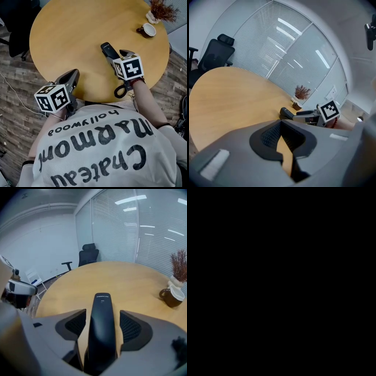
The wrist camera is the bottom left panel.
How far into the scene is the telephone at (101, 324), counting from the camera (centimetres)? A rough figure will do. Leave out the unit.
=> 9
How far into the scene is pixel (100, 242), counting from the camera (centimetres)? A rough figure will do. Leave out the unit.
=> 104
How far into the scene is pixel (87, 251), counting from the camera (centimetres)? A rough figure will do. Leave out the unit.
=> 120
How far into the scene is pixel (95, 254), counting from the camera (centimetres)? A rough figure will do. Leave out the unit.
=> 115
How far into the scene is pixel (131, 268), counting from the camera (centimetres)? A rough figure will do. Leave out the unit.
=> 44
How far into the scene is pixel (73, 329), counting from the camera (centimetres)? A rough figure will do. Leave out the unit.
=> 6
